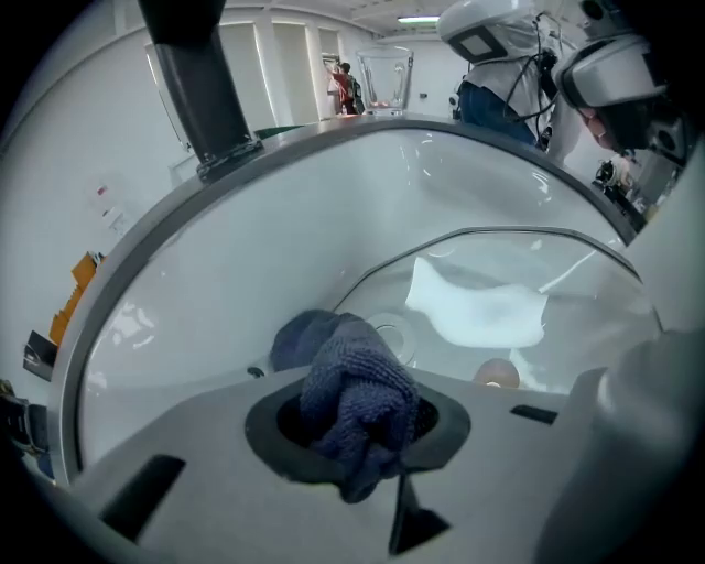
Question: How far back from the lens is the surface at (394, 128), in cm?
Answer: It's 16.0 centimetres away.

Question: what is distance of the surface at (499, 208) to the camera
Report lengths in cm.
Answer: Around 16.4 centimetres.

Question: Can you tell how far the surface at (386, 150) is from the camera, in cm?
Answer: Close to 16.3 centimetres.

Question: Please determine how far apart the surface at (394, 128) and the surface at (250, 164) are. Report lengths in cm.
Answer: It's about 18.2 centimetres.

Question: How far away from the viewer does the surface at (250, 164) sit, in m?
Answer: 0.086 metres or so.

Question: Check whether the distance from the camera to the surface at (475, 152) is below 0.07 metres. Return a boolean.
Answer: False

